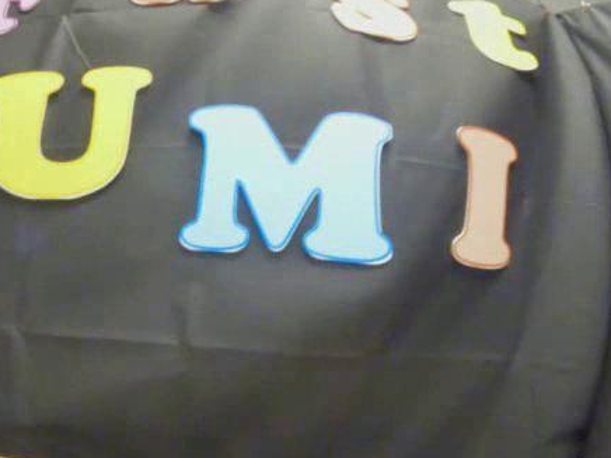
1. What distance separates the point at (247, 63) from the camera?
81.7 cm
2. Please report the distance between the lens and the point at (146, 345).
71.7 cm
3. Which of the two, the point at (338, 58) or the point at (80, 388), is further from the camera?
the point at (338, 58)
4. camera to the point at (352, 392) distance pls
76.5 cm
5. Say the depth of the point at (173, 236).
75.9 cm
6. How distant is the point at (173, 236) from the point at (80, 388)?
36.3 cm
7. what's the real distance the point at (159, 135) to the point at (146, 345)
43.8 cm
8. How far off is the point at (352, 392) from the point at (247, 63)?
71.9 cm
